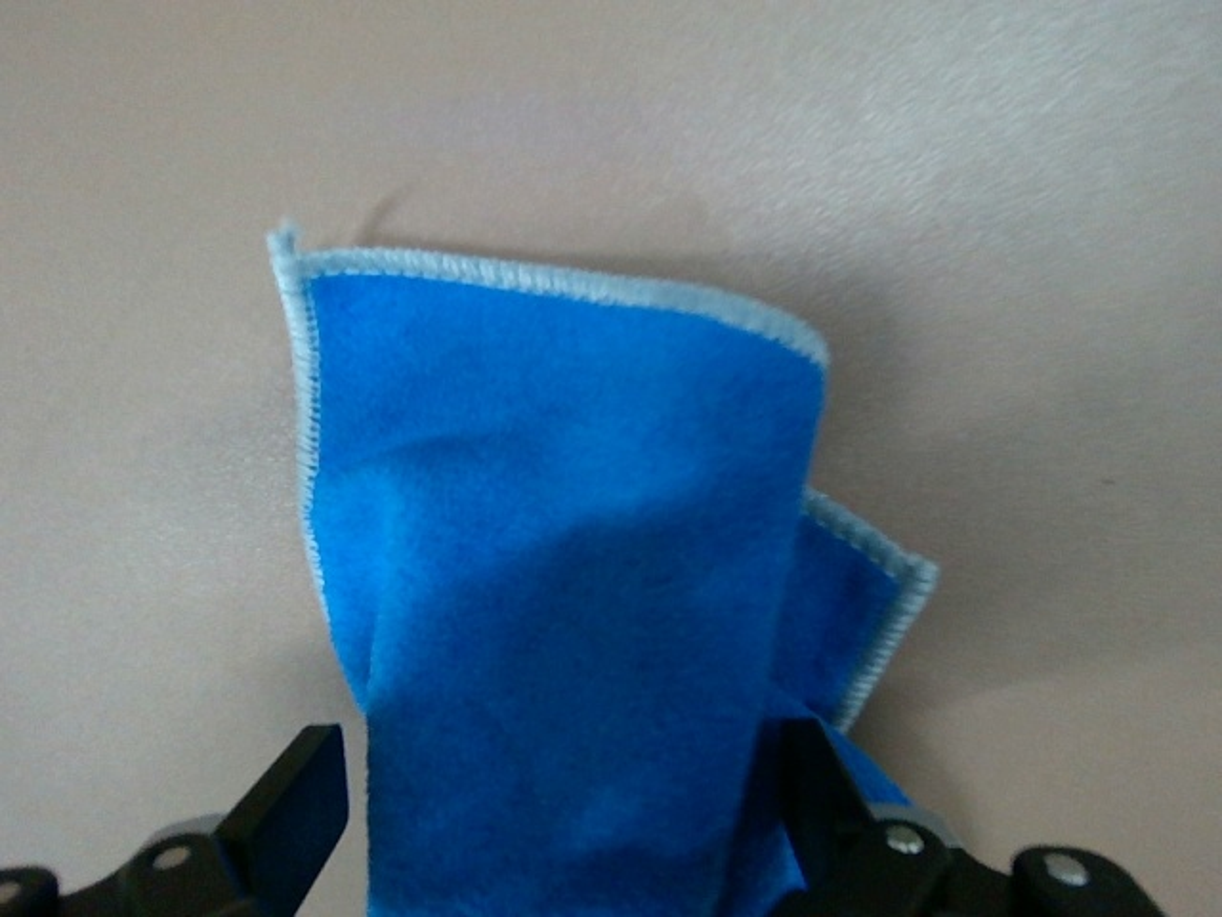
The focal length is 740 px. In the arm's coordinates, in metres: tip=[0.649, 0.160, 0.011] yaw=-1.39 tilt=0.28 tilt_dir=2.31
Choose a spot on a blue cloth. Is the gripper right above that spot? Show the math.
Blue cloth: at (583, 574)
Where the gripper would land: (566, 730)
Offset right in the image ≈ 0.010 m
Offset up in the image ≈ 0.046 m
Image right, in the arm's axes = (cos(yaw), sin(yaw)) = (cos(-1.39), sin(-1.39)) = (0.180, -0.984)
Image up, in the arm's axes = (-sin(yaw), cos(yaw)) = (0.984, 0.180)
Move = offset right × image right + offset up × image up = 0.010 × (0.180, -0.984) + 0.046 × (0.984, 0.180) = (0.047, -0.002) m
Goal = tip + move = (0.649, 0.160) + (0.047, -0.002) = (0.696, 0.158) m
Distance to move = √(0.047² + (-0.002)²) = 0.047 m
Lined up (within 0.02 m)? 0.047 ≥ 0.02, so no
